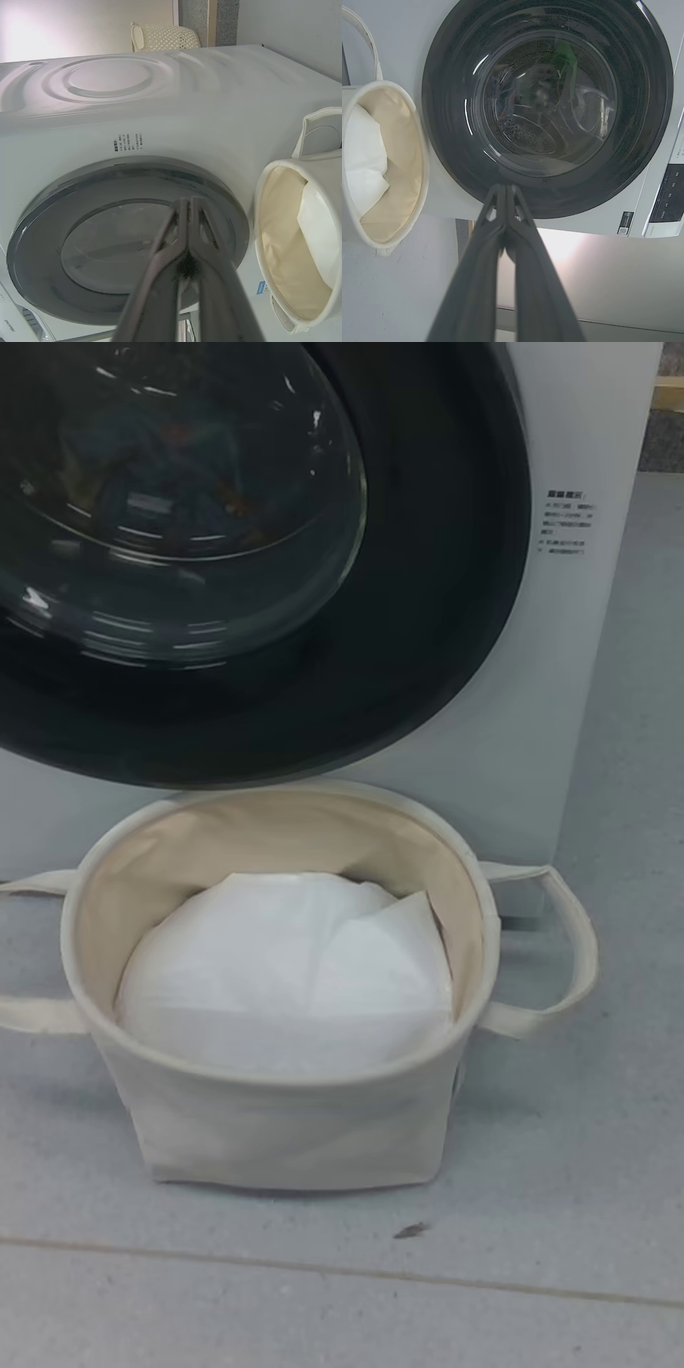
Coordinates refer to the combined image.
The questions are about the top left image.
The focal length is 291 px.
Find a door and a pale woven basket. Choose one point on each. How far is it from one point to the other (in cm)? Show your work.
Door: pixel (126, 248), depth: about 63.4 cm
Pale woven basket: pixel (165, 37), depth: about 104.5 cm
Difference in the image plane: about 64.7 cm
Depth difference = 104.5 - 63.4 = 41.1 cm
Distance = sqrt(difference in the image plane^2 + depth difference^2) = sqrt(64.7^2 + 41.1^2) = 76.7 cm
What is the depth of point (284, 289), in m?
0.586
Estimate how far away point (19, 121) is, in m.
0.429
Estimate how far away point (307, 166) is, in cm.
43.0
